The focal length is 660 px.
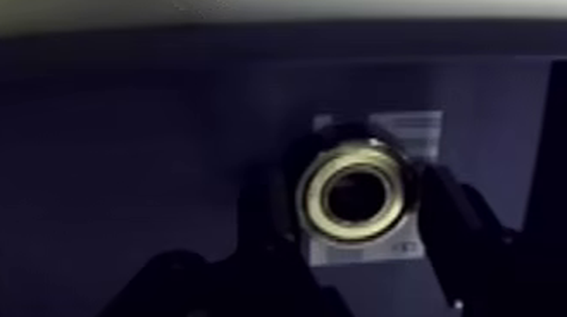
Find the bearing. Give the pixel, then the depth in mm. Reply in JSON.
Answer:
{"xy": [357, 193], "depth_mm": 182}

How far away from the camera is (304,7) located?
168 mm

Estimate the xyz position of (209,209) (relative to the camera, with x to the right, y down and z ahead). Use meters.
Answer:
(-0.021, 0.015, 0.189)

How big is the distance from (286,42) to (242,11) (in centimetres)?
2.0

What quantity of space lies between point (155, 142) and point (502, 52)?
0.09m

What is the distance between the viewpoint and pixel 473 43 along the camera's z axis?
0.509 feet

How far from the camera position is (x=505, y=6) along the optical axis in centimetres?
17.2

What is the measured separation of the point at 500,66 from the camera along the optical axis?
17.4 cm

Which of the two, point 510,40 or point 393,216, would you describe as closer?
point 510,40

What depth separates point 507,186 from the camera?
194 mm

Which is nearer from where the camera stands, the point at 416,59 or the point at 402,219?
the point at 416,59

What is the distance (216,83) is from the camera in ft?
0.56

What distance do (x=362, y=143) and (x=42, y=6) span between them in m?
0.09

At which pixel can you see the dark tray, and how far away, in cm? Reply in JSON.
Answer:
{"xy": [87, 169], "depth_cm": 18.1}

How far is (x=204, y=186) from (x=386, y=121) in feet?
0.18

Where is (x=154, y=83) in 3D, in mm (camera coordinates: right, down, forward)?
(-34, -20, 170)

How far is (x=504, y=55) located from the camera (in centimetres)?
15.0

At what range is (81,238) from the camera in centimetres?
19.1
